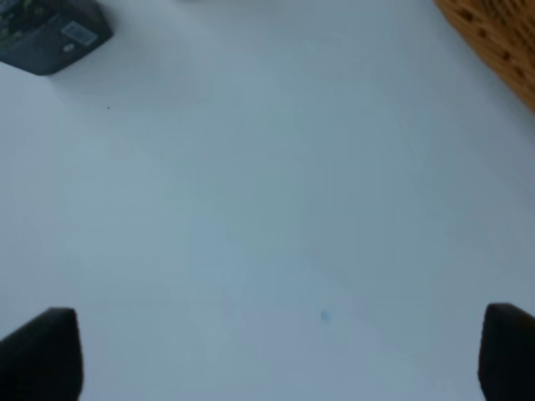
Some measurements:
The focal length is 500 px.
Question: Horizontal and vertical move so the jaws point at the orange-tan basket seen at [512, 52]? Reply in plain English.
Answer: Shift 5.6 in to the right and 1.6 in up.

Question: If the hand keeps moving straight where it points, how far until the fingertips are level with the orange-tan basket seen at [512, 52]? Reply in plain English.
Answer: Close to 8.4 in.

